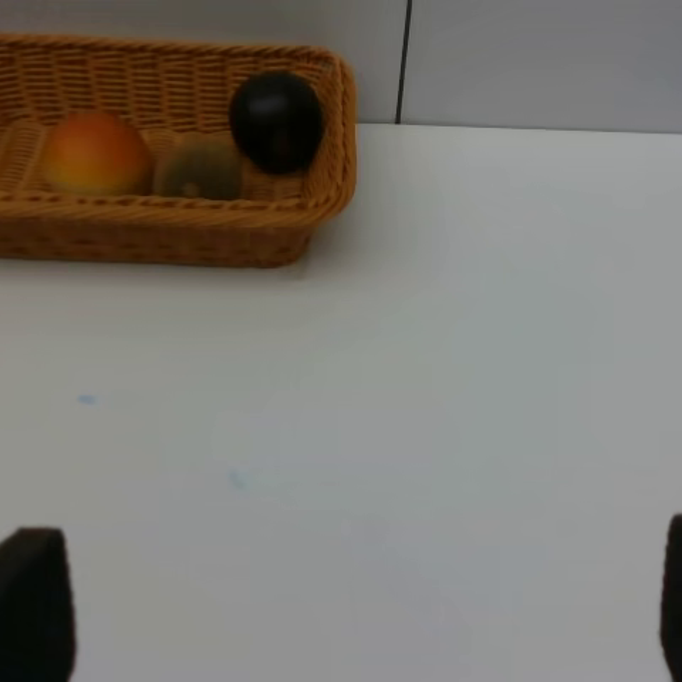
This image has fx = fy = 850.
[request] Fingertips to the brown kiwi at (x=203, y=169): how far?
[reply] Approx. 39.3 cm
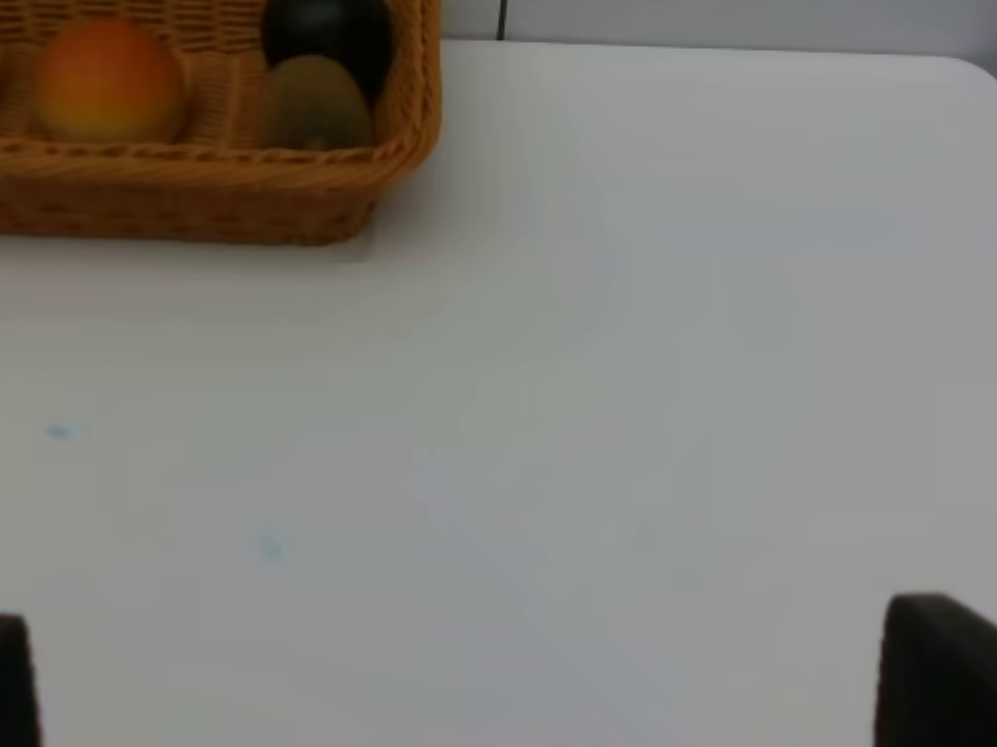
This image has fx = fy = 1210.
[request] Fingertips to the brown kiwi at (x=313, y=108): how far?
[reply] Approx. 38.3 cm
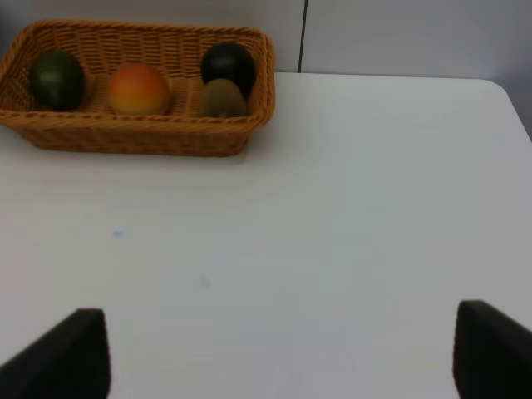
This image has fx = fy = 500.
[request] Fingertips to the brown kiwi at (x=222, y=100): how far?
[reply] Approx. 38.4 cm
